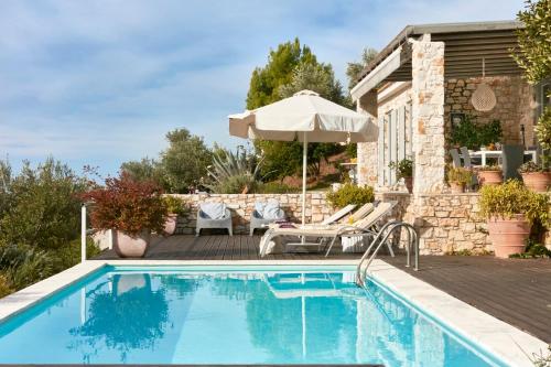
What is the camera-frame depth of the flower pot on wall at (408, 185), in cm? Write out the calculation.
Opposite edges: (408, 176), (410, 193)
Real span across the view ≈ 34.9 cm
Apparent span = √((410 − 408)² + (193 − 176)²) = 17 px
Focal length ≈ 670 px
Depth = focal length × real span ÷ apparent span = 670 × 34.9 ÷ 17 = 1375.5 cm
